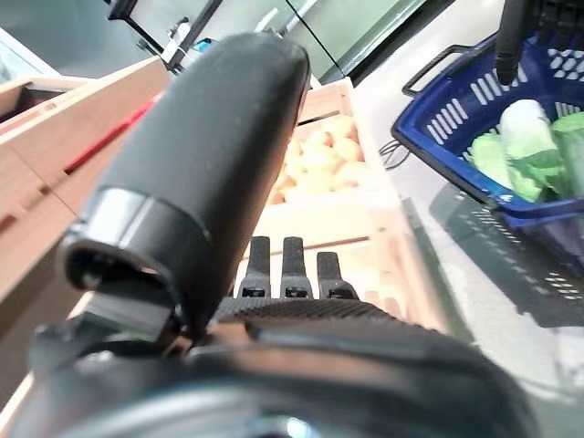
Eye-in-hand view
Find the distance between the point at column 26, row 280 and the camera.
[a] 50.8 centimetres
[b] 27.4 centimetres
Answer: [b]
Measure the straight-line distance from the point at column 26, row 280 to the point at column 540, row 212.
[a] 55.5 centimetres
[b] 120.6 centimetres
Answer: [a]
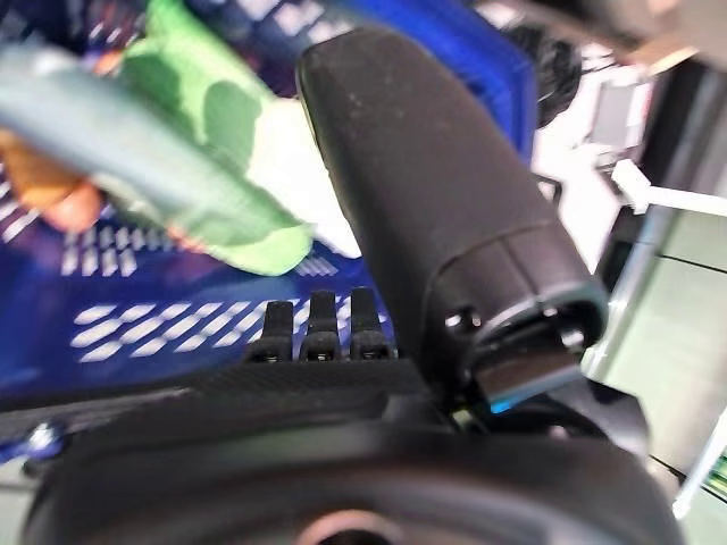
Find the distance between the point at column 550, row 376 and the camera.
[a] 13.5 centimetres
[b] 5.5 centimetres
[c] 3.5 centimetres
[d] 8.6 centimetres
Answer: [b]
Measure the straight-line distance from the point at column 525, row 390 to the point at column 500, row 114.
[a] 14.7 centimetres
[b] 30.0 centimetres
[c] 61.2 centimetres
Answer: [b]
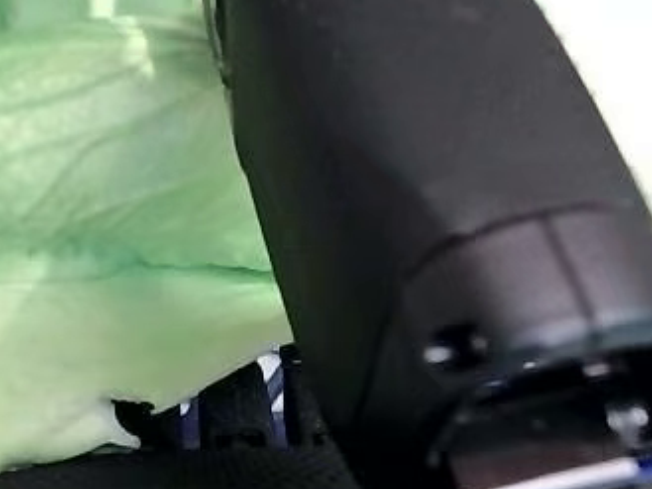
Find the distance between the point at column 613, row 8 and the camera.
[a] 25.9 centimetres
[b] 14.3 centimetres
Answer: [b]
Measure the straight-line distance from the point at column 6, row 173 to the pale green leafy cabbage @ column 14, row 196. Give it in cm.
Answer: 0.5 centimetres
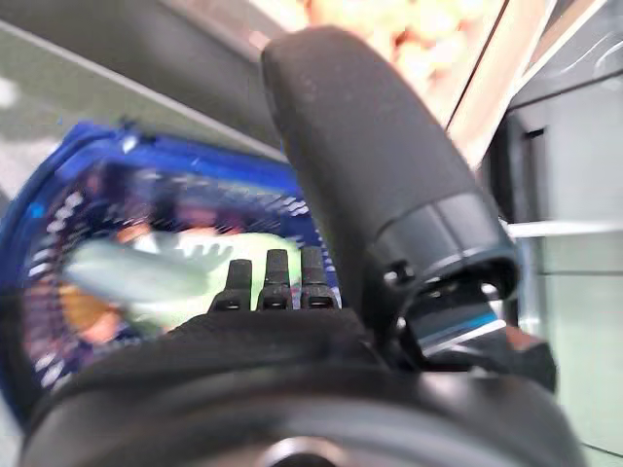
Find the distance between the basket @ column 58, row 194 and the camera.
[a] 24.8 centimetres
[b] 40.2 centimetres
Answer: [a]
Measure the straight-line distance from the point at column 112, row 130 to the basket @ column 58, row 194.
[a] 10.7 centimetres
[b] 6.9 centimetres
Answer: [b]
